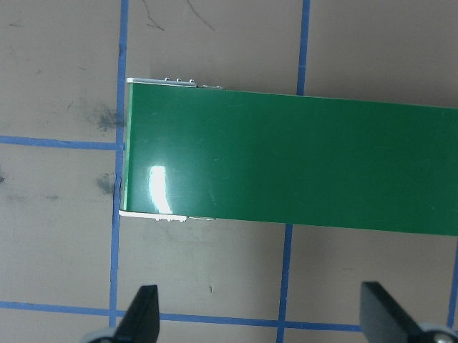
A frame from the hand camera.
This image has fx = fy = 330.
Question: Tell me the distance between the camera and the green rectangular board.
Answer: 38.5 cm.

